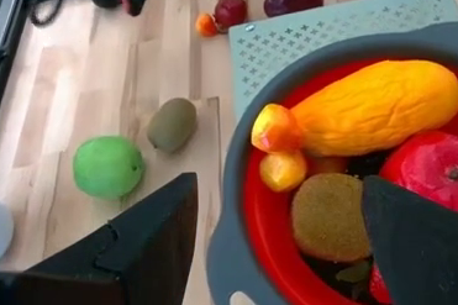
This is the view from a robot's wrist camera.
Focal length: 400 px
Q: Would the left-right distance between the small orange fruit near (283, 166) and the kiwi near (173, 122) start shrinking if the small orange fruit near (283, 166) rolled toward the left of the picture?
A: yes
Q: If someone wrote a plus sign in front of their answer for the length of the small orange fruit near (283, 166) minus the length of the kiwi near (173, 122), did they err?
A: yes
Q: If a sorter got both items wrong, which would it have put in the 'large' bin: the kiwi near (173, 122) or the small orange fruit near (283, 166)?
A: the small orange fruit
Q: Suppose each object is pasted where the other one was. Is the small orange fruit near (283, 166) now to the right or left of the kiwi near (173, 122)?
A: left
